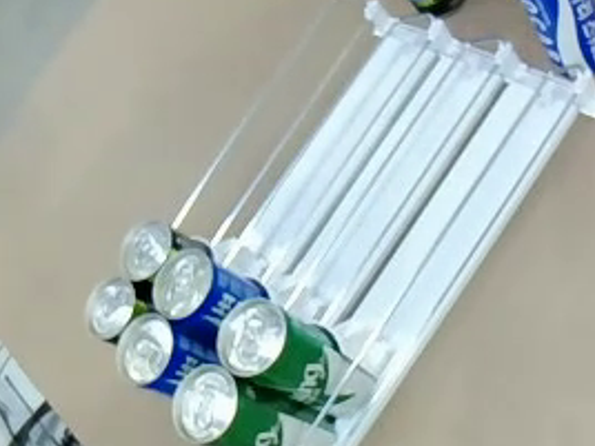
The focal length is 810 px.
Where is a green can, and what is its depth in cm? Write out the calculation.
Position in the image: (289, 358)
Endpoints: (280, 393), (313, 327)
Span in pixels = √((313 − 280)² + (393 − 327)²) = 74 px
Actual span ≈ 4.8 cm
Distance from the camera = focal length × actual span / span in pixels = 810 × 4.8 / 74 = 52.5 cm
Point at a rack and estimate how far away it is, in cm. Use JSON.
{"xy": [387, 187], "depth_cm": 66.2}
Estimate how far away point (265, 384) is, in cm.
51.4
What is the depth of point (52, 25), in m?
2.764
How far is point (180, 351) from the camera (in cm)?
54.4
